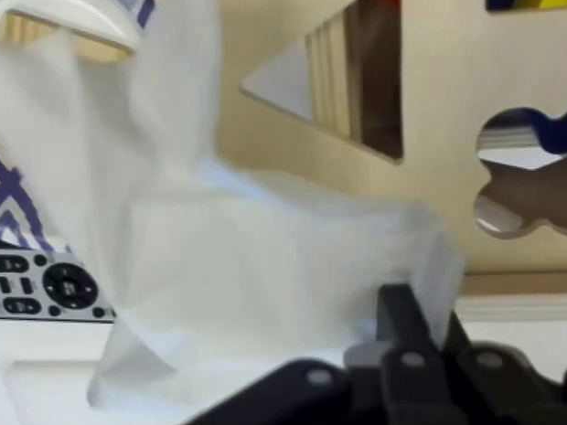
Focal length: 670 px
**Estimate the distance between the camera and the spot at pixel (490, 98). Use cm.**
~16.8 centimetres

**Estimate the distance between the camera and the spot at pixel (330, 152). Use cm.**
~18.0 centimetres

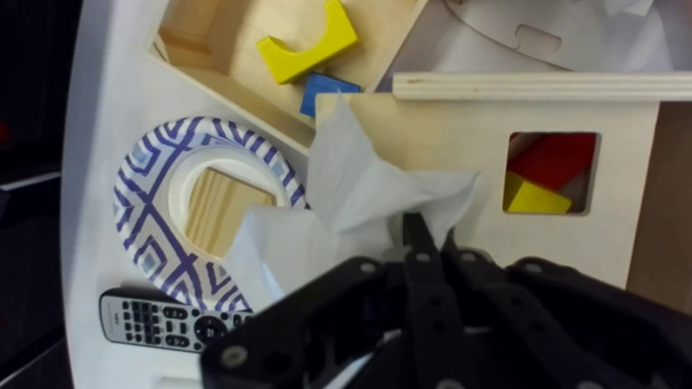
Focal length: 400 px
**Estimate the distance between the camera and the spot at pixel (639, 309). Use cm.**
~10.1 centimetres

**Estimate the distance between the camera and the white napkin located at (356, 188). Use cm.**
~15.9 centimetres

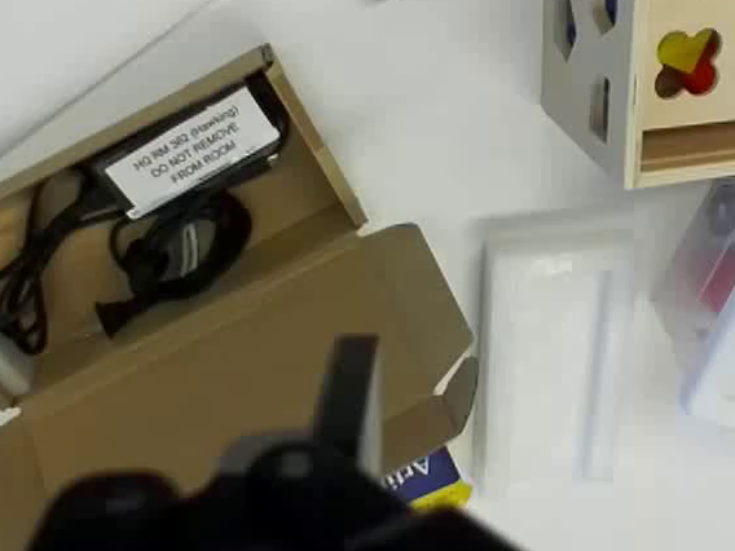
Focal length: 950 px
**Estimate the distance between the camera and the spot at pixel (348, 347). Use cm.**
~15.0 centimetres

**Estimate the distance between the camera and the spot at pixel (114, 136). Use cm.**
~58.1 centimetres

